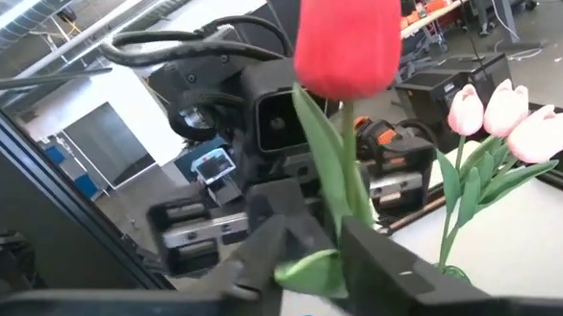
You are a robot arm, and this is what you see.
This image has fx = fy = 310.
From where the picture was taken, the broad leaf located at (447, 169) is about 32 centimeters away.
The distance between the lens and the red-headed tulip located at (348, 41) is 9 centimeters.
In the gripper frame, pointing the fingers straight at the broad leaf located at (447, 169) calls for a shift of 16 centimeters to the right and 6 centimeters down.
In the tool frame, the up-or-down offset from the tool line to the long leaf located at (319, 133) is 3 centimeters up.
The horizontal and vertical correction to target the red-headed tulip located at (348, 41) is 1 centimeter to the right and 6 centimeters up.
